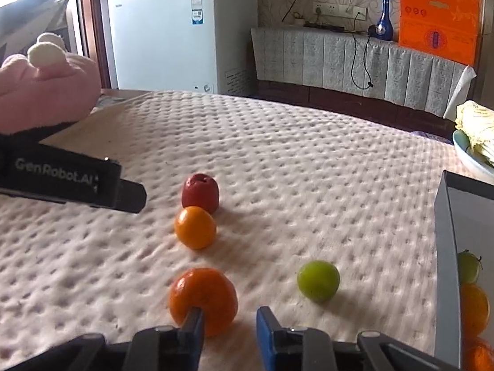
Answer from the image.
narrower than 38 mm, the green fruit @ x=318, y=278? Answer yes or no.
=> yes
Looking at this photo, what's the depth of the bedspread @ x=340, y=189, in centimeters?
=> Approximately 31.4 cm.
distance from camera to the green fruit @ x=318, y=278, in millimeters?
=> The depth is 197 mm.
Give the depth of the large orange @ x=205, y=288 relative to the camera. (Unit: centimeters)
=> Estimated at 15.4 cm.
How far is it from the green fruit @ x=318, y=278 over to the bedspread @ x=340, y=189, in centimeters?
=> Around 14.8 cm, point to point.
